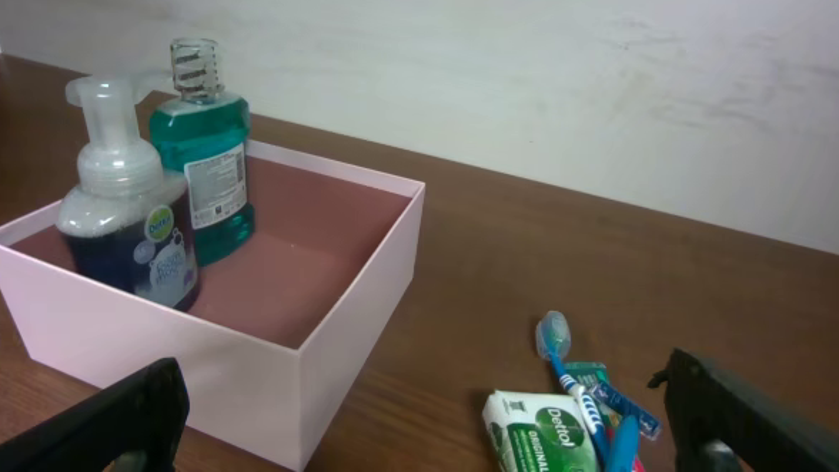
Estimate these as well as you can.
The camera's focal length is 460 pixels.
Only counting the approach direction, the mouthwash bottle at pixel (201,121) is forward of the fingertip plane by 24.9 centimetres.
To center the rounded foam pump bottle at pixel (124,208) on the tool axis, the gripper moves 16.2 centimetres to the left and 3.5 centimetres down.
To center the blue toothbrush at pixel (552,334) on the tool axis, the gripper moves 10.2 centimetres to the right and 14.4 centimetres down.
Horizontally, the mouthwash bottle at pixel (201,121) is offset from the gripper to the left.
